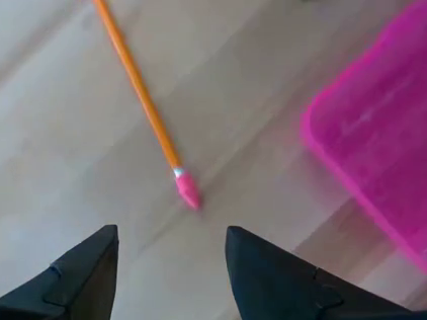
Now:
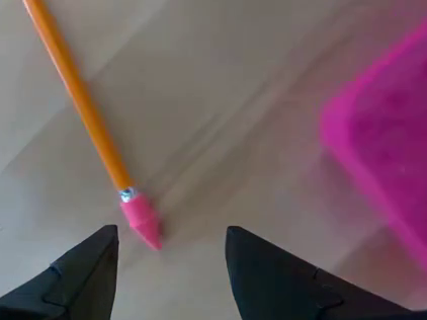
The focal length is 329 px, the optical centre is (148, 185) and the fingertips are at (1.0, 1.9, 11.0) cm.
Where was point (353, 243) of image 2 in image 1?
[329, 213]
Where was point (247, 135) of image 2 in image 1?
[255, 137]
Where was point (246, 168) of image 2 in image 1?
[255, 158]
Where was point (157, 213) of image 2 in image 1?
[197, 186]
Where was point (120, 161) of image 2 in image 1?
[174, 149]
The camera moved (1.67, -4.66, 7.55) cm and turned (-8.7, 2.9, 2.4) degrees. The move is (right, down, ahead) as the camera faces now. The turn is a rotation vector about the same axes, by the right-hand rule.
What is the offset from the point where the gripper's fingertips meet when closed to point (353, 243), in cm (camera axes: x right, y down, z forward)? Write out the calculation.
Same point in image 1: (329, 213)
Lens distortion: small
Without the rotation = (329, 213) rotated by (8.7, -2.9, -2.4) degrees = (308, 156)
Shift in y = 156 − 243 = -87 px
Pixels from centre = 156 − 185 = -29 px
Depth = (focal length × move down − pixels from centre × move ahead) / shift = (329 × (-4.66) − (-29) × 7.55) / (-87) = (-1533.14 − (-218.95)) / (-87) = -1314.19 / (-87) = 15.1 cm
Right of the camera = (x − centre x) × depth / focal length = (353 − 148) × 15.1 / 329 = 9.4 cm
Down from the camera = (y − centre y) × depth / focal length = (243 − 185) × 15.1 / 329 = 2.7 cm
From the fingertips = (right, down, depth) − fingertips = (9.4, 2.7, 15.1) − (1.0, 1.9, 11.0) = (8.4, 0.8, 4.1) cm
Would closing now pinch that exact spot? no
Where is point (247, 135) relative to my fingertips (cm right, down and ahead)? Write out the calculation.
Same point in image 1: (255, 137)
Lens distortion: small
Without the rotation = (255, 137) rotated by (8.7, -2.9, -2.4) degrees = (237, 81)
Shift in y = 81 − 135 = -54 px
Pixels from centre = 81 − 185 = -104 px
Depth = (focal length × move down − pixels from centre × move ahead) / shift = (329 × (-4.66) − (-104) × 7.55) / (-54) = (-1533.14 − (-785.2)) / (-54) = -747.94 / (-54) = 13.9 cm
Right of the camera = (x − centre x) × depth / focal length = (247 − 148) × 13.9 / 329 = 4.2 cm
Down from the camera = (y − centre y) × depth / focal length = (135 − 185) × 13.9 / 329 = -2.1 cm
From the fingertips = (right, down, depth) − fingertips = (4.2, -2.1, 13.9) − (1.0, 1.9, 11.0) = (3.2, -4.0, 2.9) cm
Would closing now pinch that exact spot? no
